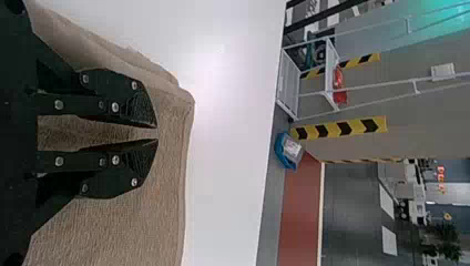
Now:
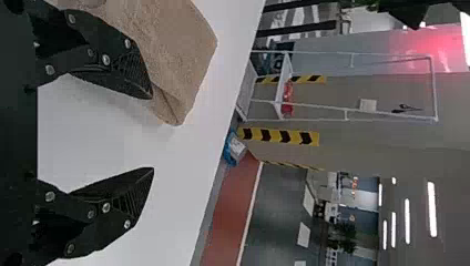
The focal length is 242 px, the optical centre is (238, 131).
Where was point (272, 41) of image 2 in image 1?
[309, 33]
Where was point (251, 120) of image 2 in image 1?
[303, 118]
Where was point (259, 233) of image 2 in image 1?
[336, 242]
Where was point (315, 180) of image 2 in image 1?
[389, 176]
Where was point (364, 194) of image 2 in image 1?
[456, 187]
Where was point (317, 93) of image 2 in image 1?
[373, 73]
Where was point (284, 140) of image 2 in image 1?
[344, 132]
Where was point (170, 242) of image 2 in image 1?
[221, 240]
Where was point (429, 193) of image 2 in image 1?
out of view
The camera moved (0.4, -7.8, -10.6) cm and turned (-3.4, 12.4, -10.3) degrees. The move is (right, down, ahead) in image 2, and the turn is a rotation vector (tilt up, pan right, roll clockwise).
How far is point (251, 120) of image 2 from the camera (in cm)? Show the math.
Same point in image 1: (303, 118)
Lens distortion: small
Corrected for the turn = (303, 118) rotated by (3.4, -12.4, 10.3) degrees = (252, 111)
Parallax in y = 111 - 120 = -9 px, too small to triangulate
Estimated depth ≈ 241.5 cm
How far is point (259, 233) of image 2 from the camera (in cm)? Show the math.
Same point in image 1: (336, 242)
Lens distortion: small
Corrected for the turn = (336, 242) rotated by (3.4, -12.4, 10.3) degrees = (260, 230)
Parallax in y = 230 - 233 = -3 px, too small to triangulate
Estimated depth ≈ 331.7 cm
